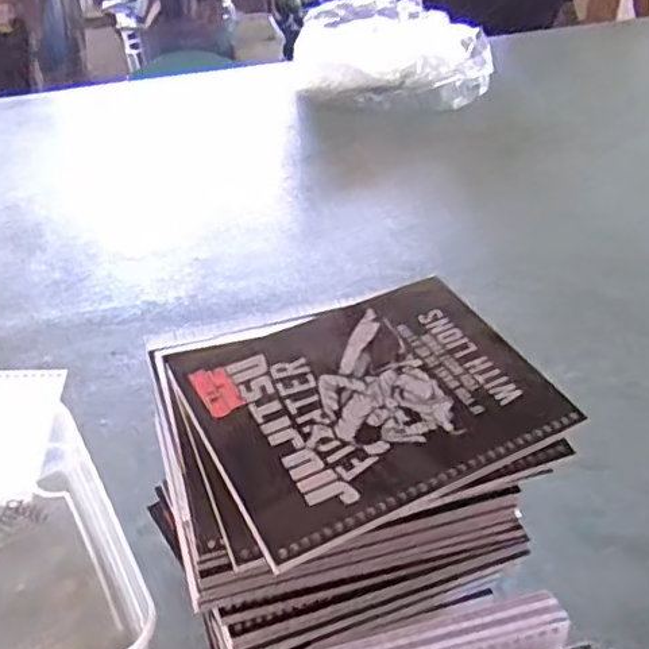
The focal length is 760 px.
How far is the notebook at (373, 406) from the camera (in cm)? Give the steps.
Opposite edges: (245, 526), (550, 381)
Actual span ≈ 19.9 cm
Apparent span = √((550 - 245)² + (526 - 381)²) = 338 px
Distance from the camera = focal length × actual span / apparent span = 760 × 19.9 / 338 = 44.7 cm
